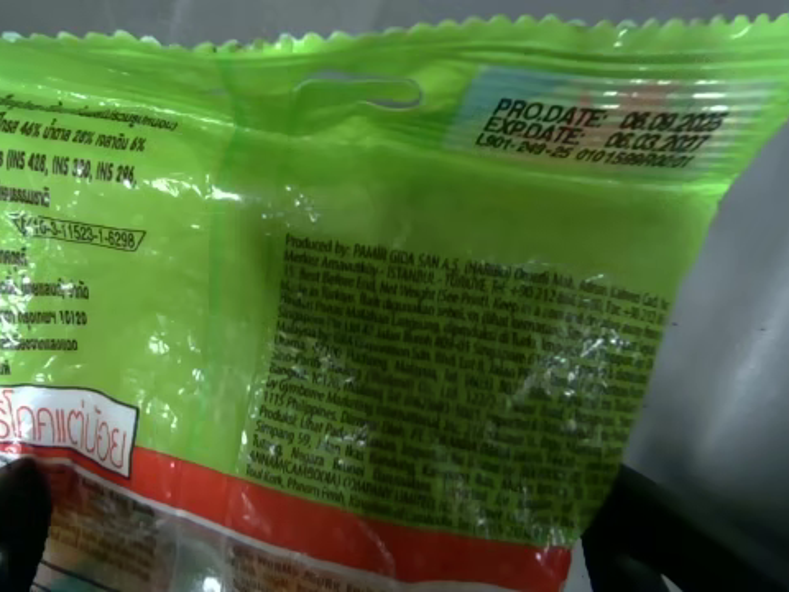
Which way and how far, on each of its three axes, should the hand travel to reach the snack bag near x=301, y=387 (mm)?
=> 1 mm to the left, then 21 mm up, then 0 mm forward
